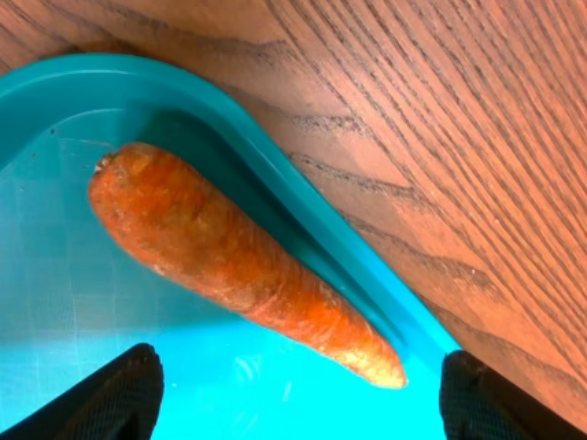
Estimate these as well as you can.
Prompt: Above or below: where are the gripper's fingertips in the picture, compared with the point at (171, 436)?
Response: Above.

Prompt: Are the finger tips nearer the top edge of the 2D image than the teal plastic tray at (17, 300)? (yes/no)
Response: No.

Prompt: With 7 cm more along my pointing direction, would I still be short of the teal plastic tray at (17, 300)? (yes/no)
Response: No.

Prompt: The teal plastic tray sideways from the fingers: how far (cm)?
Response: left by 8.7

